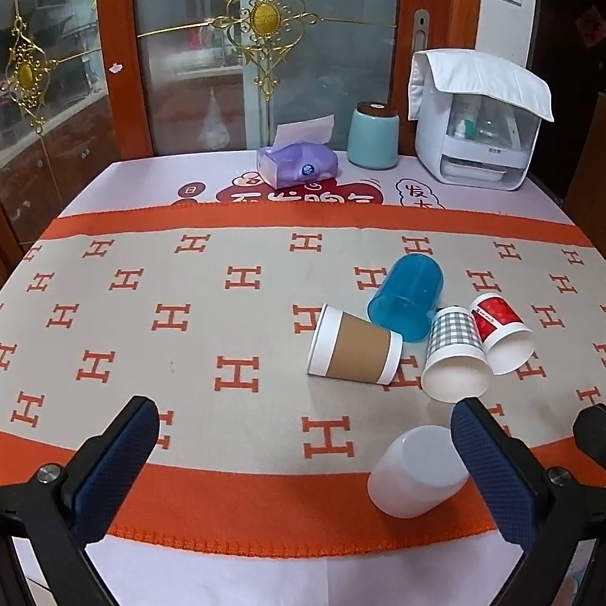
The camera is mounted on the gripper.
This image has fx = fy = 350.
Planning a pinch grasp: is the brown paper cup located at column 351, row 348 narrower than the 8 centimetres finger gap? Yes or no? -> Yes.
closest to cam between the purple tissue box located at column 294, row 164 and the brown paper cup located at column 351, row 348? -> brown paper cup
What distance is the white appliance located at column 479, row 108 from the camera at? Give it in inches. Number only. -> 22.0
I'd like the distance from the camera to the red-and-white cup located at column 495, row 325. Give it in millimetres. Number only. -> 326
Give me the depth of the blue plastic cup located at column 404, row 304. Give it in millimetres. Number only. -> 350
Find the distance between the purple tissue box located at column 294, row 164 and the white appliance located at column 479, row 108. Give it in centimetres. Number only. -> 40.2
